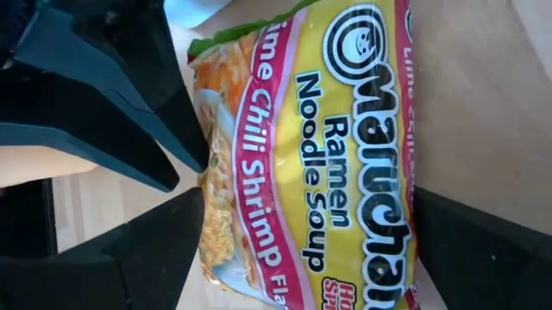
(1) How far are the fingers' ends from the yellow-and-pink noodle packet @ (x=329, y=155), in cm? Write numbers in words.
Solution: three centimetres
